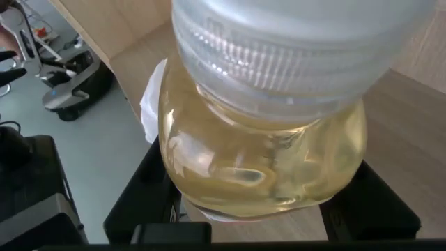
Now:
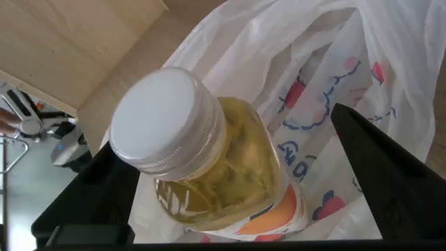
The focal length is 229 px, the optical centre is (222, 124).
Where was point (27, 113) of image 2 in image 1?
[31, 55]
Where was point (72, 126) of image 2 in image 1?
[68, 78]
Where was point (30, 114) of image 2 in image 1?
[33, 57]
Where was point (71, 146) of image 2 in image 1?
[63, 95]
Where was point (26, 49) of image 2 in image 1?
[92, 12]
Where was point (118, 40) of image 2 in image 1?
[149, 21]
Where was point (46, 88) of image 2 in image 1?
[94, 40]
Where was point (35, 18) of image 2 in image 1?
out of view
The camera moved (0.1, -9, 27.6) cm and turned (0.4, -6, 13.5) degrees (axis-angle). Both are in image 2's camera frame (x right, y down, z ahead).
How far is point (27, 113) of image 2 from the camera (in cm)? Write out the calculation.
In image 1: (31, 55)
Lens distortion: small
Corrected for the turn = (31, 55) rotated by (-0.4, 6, -13.5) degrees = (59, 102)
Disparity in x = 59 − 27 = 32 px
Pixels from centre = 59 − 222 = -163 px
Depth = (focal length × move right − pixels from centre × move ahead) / disparity = (229 × 0.1 − (-163) × 27.6) / 32 = (22.9 − (-4498.8)) / 32 = 4521.7 / 32 = 141.3 cm
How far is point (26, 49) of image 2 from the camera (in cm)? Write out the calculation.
In image 1: (92, 12)
Lens distortion: small
Corrected for the turn = (92, 12) rotated by (-0.4, 6, -13.5) degrees = (102, 49)
Disparity in x = 102 − 26 = 76 px
Pixels from centre = 102 − 222 = -120 px
Depth = (focal length × move right − pixels from centre × move ahead) / disparity = (229 × 0.1 − (-120) × 27.6) / 76 = (22.9 − (-3312)) / 76 = 3334.9 / 76 = 43.9 cm
